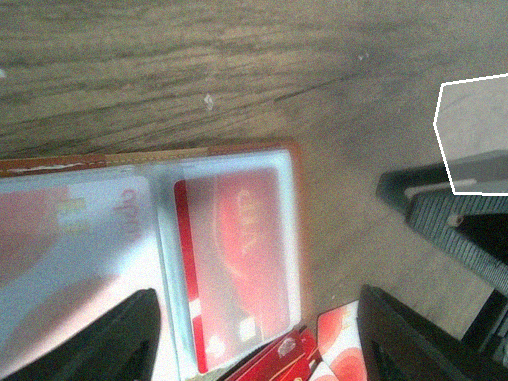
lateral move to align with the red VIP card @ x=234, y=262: left by 0.011 metres
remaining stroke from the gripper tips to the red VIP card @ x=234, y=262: 0.043 metres
